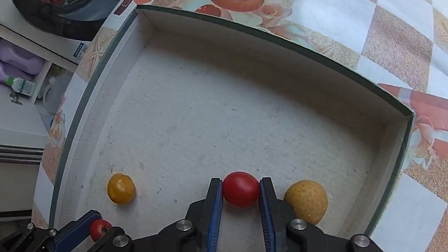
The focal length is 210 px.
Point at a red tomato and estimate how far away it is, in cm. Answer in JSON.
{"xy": [240, 186], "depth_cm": 11.0}
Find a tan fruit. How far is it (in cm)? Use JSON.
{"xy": [306, 195], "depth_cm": 10.2}
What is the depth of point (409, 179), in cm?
11.2
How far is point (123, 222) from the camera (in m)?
0.14
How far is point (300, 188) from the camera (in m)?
0.11
